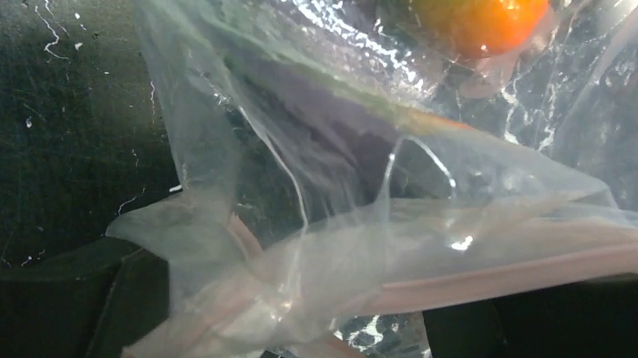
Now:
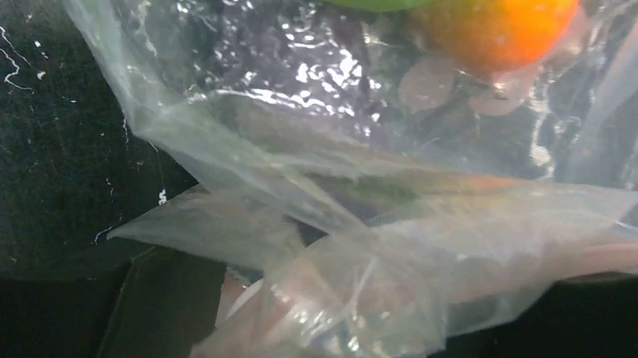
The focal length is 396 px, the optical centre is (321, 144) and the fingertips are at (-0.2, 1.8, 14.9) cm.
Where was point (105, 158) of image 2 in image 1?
[132, 130]
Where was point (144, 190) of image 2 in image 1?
[166, 164]
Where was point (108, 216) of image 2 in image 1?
[133, 187]
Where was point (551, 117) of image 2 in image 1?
[521, 109]
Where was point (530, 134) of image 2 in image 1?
[504, 121]
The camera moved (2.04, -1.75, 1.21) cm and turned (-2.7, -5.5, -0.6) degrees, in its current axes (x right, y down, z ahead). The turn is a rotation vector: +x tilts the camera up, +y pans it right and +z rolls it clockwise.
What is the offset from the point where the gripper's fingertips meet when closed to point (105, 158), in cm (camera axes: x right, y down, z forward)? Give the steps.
Same point in image 1: (132, 130)
Lens distortion: small
Corrected for the turn = (132, 130) rotated by (2.7, 5.5, 0.6) degrees = (177, 110)
Parallax in x = 177 - 105 = 72 px
Pixels from centre = 177 - 321 = -144 px
Depth = (focal length * move right - pixels from centre * move ahead) / parallax = (396 * 2.04 - (-144) * 1.21) / 72 = (807.84 - (-174.24)) / 72 = 982.08 / 72 = 13.6 cm
Right of the camera = (x - centre x) * depth / focal length = (105 - 321) * 13.6 / 396 = -7.4 cm
Down from the camera = (y - centre y) * depth / focal length = (158 - 144) * 13.6 / 396 = 0.5 cm
From the fingertips = (right, down, depth) - fingertips = (-7.4, 0.5, 13.6) - (-0.2, 1.8, 14.9) = (-7.2, -1.3, -1.3) cm
Would closing now pinch that exact spot? no
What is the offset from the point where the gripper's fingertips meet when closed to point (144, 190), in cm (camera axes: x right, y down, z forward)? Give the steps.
Same point in image 1: (166, 164)
Lens distortion: small
Corrected for the turn = (166, 164) rotated by (2.7, 5.5, 0.6) degrees = (208, 144)
Parallax in x = 208 - 144 = 64 px
Pixels from centre = 208 - 321 = -113 px
Depth = (focal length * move right - pixels from centre * move ahead) / parallax = (396 * 2.04 - (-113) * 1.21) / 64 = (807.84 - (-136.73)) / 64 = 944.57 / 64 = 14.8 cm
Right of the camera = (x - centre x) * depth / focal length = (144 - 321) * 14.8 / 396 = -6.6 cm
Down from the camera = (y - centre y) * depth / focal length = (190 - 144) * 14.8 / 396 = 1.7 cm
From the fingertips = (right, down, depth) - fingertips = (-6.6, 1.7, 14.8) - (-0.2, 1.8, 14.9) = (-6.4, -0.1, -0.1) cm
Would closing now pinch that exact spot? no
